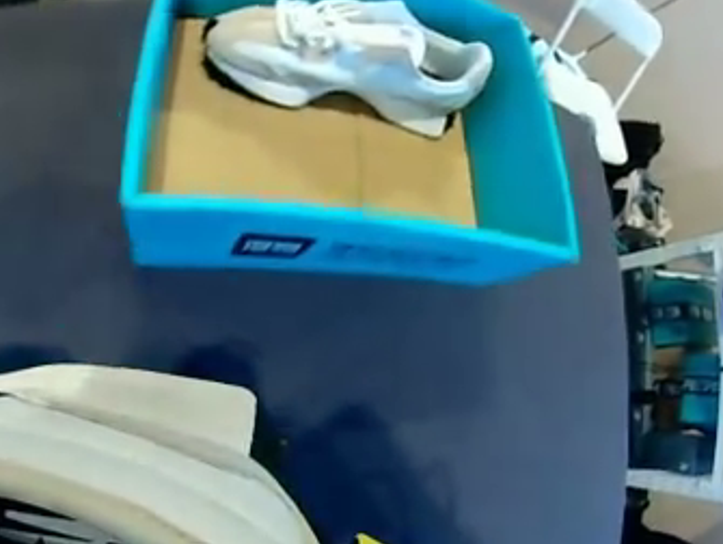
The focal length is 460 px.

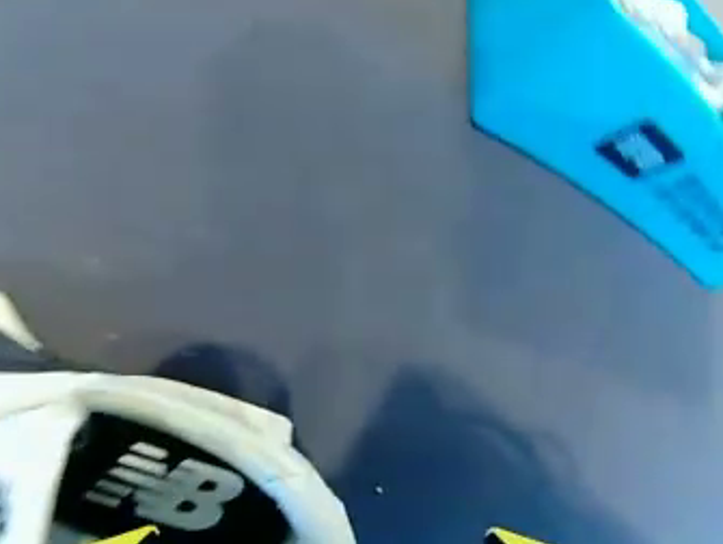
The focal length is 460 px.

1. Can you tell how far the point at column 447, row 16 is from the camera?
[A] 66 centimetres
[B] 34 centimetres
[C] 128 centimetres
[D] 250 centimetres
[B] 34 centimetres
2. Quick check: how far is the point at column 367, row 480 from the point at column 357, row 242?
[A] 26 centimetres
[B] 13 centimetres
[B] 13 centimetres
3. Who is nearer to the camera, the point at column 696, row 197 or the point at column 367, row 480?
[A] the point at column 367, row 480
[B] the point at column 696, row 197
[A] the point at column 367, row 480
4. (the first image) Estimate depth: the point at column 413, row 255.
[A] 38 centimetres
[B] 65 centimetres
[A] 38 centimetres
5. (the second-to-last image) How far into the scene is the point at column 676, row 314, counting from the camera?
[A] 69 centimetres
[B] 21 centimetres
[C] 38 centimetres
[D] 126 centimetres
[D] 126 centimetres
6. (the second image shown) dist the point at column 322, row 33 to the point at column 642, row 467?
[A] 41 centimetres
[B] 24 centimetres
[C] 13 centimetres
[A] 41 centimetres
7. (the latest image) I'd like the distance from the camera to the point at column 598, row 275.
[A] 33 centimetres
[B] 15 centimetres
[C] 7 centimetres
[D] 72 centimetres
[A] 33 centimetres
